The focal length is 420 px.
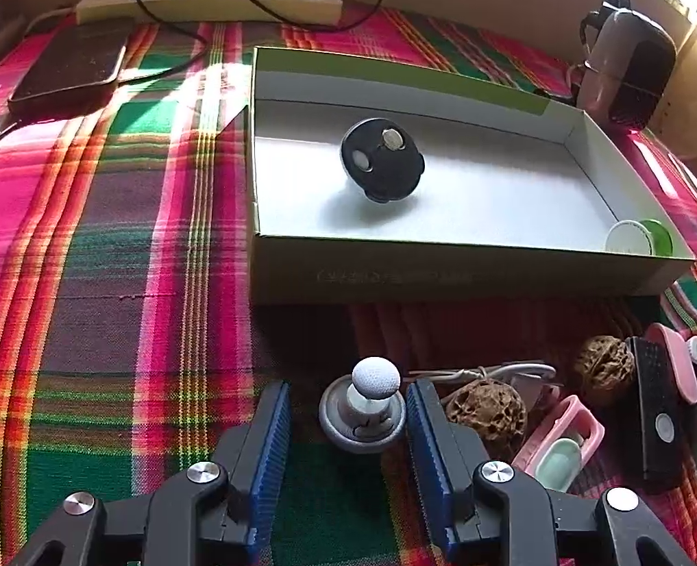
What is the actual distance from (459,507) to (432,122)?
0.23 m

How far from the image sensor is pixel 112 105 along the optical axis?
0.21 m

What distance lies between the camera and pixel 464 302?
0.17 m

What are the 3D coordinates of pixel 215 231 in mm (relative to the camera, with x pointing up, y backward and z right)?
(21, -164, -54)

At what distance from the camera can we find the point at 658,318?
197mm

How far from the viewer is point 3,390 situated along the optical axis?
0.339 feet

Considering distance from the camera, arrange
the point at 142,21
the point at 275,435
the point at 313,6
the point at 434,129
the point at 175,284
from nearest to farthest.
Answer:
the point at 275,435 < the point at 175,284 < the point at 434,129 < the point at 142,21 < the point at 313,6

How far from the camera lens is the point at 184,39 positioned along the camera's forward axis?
0.28m

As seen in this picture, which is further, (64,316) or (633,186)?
(633,186)

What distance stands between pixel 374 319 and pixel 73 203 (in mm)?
142

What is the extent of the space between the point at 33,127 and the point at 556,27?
0.65 meters

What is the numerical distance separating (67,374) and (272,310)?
7.6cm

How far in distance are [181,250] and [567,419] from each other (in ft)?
0.50

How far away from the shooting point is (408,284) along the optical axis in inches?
5.94

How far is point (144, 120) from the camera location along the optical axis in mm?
200

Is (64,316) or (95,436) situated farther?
(64,316)

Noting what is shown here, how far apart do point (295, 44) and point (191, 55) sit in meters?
0.09

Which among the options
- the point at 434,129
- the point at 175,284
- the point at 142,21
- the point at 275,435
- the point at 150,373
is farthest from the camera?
the point at 142,21

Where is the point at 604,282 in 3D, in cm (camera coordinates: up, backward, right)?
(0.0, -17.9, 12.4)

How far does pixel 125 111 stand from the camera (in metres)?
0.20

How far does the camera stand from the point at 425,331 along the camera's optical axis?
0.16m

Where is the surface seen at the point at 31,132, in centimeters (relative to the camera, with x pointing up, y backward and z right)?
(8.5, -17.8, -17.9)

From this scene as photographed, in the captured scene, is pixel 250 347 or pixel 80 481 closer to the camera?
pixel 80 481
